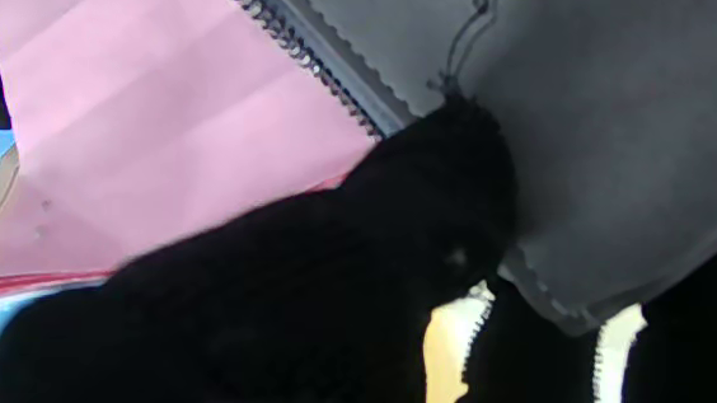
> What is the depth value of the spot at x=467, y=1 (millimetres)?
112 mm.
> I need to know which of the spot at x=71, y=17 and the spot at x=631, y=18 is farther from the camera.
The spot at x=71, y=17.
> depth of the spot at x=484, y=108
(Unit: millimetres)
112 mm.
